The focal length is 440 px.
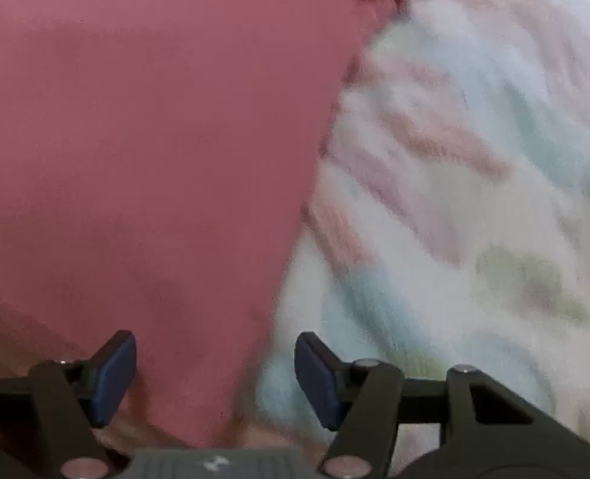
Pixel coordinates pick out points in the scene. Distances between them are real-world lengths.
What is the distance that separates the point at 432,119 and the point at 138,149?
0.611ft

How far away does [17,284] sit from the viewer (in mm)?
169

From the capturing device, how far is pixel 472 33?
37.3 centimetres

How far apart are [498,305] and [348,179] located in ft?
0.345

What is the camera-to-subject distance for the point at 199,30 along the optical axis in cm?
27.1

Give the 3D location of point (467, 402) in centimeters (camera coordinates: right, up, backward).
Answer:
(3.5, -3.1, -7.8)

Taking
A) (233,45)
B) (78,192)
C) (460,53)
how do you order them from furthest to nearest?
1. (460,53)
2. (233,45)
3. (78,192)

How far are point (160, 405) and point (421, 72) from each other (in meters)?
0.283

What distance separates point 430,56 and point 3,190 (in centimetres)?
31.4

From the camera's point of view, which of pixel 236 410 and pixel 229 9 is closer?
pixel 236 410

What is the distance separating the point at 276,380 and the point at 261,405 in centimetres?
1.2

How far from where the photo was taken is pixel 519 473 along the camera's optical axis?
5.5 cm

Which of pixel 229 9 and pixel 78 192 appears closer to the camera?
pixel 78 192

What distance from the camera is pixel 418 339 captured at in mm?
189

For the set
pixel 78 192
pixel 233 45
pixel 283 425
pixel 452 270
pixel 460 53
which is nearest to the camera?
pixel 283 425

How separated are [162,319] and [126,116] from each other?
116 mm

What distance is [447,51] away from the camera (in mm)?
338

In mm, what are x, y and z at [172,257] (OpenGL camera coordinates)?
(-53, -8, -188)

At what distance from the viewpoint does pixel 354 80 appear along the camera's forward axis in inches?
11.37

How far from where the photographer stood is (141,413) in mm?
153

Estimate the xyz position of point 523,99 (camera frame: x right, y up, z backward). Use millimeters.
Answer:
(192, 112, -321)

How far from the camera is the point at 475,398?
85 mm

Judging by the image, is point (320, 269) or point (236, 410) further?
point (320, 269)
